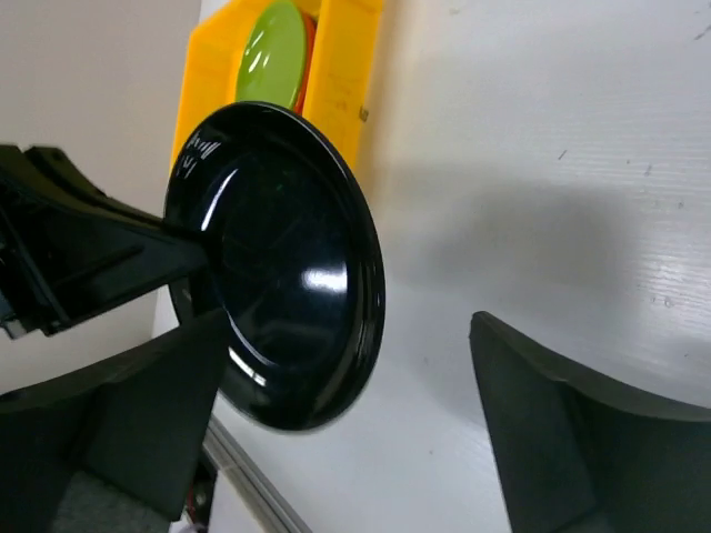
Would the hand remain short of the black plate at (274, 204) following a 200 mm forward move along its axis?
Nope
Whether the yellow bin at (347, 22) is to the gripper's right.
Nope
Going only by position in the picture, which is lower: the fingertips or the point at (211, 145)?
The fingertips
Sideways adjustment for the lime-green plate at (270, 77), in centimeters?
9.4 cm left
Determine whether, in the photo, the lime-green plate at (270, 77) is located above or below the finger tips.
Above
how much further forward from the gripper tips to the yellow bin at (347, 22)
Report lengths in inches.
About 12.0 in
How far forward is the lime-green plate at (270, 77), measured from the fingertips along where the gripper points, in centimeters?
About 35.1 cm
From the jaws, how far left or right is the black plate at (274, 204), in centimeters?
3.6 cm left
